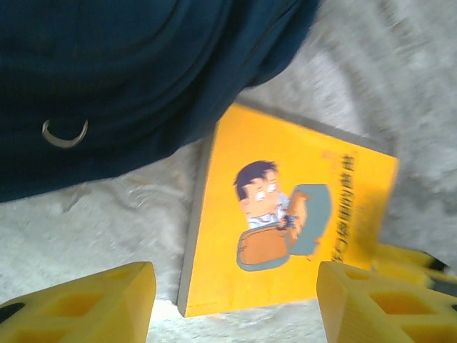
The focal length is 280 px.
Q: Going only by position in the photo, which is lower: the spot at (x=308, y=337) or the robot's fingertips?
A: In the photo, the spot at (x=308, y=337) appears lower than the robot's fingertips.
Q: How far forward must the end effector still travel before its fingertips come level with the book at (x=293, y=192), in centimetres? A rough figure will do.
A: 13 cm along the approach axis.
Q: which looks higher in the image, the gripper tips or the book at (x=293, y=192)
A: In the image, the book at (x=293, y=192) appears higher than the gripper tips.
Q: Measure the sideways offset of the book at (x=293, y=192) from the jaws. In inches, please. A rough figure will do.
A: It's 2 in to the right.
